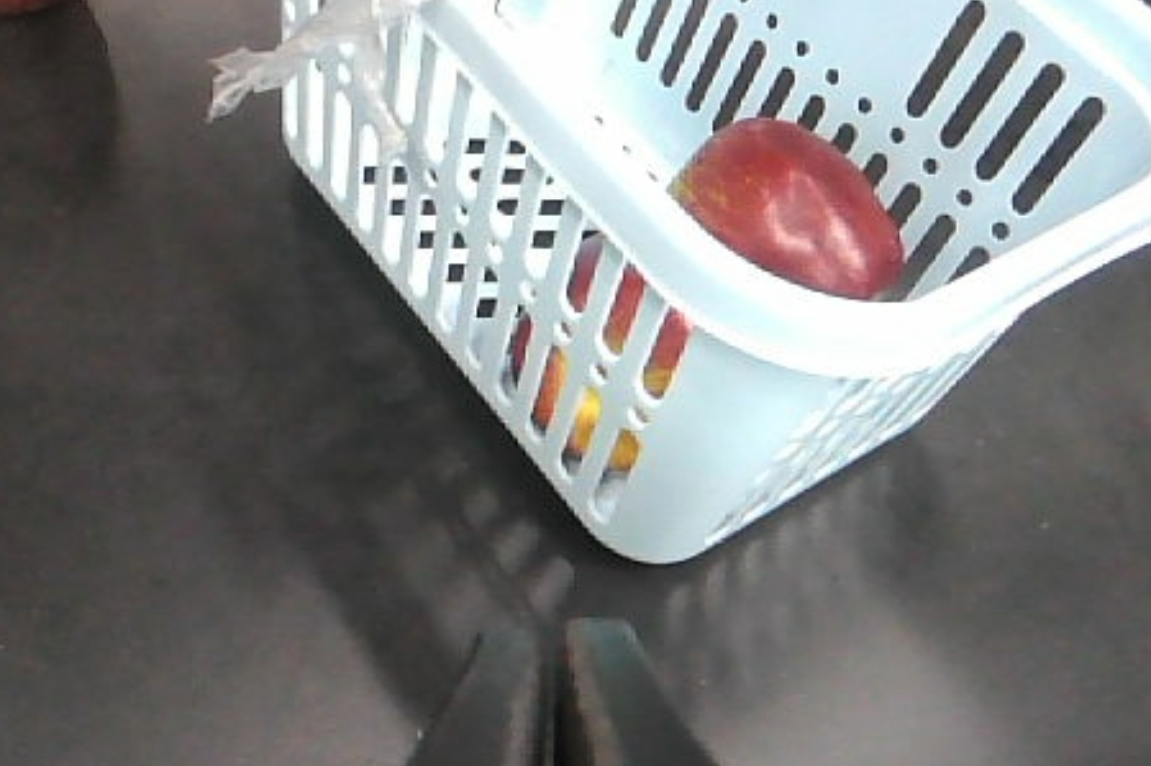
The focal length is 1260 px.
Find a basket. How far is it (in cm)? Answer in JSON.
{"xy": [954, 83], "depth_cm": 40.7}
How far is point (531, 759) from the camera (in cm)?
9.0
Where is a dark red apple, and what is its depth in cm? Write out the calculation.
Pixel: (772, 190)
Opposite edges: (708, 142), (893, 280)
Apparent size = √((893 − 708)² + (280 − 142)²) = 231 px
Real size ≈ 7.6 cm
Depth = focal length × real size / apparent size = 1260 × 7.6 / 231 = 41.5 cm
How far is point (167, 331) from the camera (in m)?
0.407
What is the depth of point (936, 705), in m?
0.386
